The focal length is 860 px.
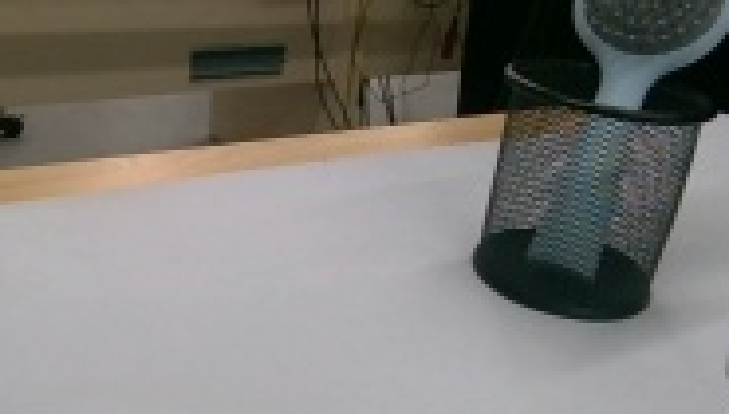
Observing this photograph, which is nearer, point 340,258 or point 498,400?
point 498,400

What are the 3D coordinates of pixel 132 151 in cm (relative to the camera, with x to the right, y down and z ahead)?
(-58.8, -13.9, 210.2)

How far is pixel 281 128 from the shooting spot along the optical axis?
195.7 centimetres

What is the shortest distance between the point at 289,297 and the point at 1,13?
119.0cm

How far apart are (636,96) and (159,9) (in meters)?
1.25

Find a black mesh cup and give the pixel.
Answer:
(593, 187)

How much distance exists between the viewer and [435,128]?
0.69 metres

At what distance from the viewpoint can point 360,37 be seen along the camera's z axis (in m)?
1.77

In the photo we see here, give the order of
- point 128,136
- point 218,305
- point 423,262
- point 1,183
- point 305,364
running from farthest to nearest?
point 128,136, point 1,183, point 423,262, point 218,305, point 305,364

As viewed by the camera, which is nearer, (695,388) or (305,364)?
(305,364)

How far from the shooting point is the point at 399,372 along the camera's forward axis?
333mm

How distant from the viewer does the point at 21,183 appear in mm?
482

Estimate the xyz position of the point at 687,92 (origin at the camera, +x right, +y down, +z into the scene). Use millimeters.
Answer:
(141, -51, 405)

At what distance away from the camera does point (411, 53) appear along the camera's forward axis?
185.7cm

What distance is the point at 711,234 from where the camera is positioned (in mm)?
512

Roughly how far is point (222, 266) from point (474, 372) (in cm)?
12.2

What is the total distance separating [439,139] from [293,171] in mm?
176

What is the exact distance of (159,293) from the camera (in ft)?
1.18
